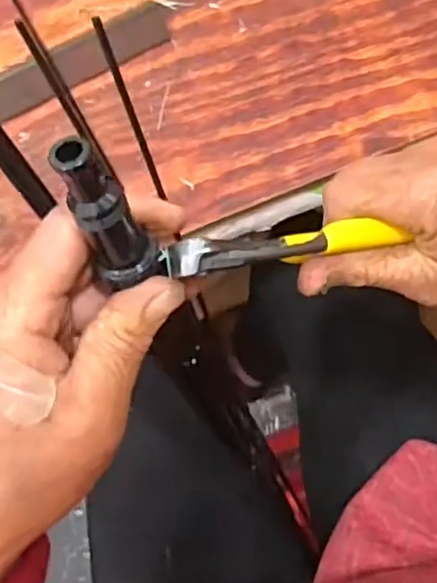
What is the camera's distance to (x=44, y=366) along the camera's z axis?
9.55 inches

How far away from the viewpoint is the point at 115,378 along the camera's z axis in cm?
24.8

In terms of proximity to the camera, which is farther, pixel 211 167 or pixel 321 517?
pixel 321 517

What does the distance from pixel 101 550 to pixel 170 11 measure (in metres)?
0.43

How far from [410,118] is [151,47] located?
0.606ft

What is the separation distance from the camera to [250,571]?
551 millimetres

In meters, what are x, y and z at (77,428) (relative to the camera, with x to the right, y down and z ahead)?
(-0.047, 0.045, 0.239)

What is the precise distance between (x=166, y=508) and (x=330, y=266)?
345mm

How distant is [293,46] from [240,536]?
0.38m

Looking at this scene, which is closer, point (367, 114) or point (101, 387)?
point (101, 387)

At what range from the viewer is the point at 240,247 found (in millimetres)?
258

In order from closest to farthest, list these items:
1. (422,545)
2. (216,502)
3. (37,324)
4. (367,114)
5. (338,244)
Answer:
(37,324) < (338,244) < (367,114) < (422,545) < (216,502)

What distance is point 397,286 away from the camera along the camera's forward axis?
0.939ft

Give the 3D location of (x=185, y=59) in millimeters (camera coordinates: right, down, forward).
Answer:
(-23, -161, 447)

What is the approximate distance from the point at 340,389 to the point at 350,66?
0.29 m

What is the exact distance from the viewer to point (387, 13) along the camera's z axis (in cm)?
43.4

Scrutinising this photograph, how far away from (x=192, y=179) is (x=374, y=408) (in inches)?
10.80

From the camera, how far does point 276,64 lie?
1.447ft

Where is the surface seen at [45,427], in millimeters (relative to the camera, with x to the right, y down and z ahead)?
(-58, 45, 239)

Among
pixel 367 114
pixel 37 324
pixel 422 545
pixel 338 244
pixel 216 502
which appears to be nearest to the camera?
pixel 37 324

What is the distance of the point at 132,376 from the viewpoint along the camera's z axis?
253 mm

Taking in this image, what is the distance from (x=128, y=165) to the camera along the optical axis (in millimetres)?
428

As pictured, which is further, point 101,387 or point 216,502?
point 216,502
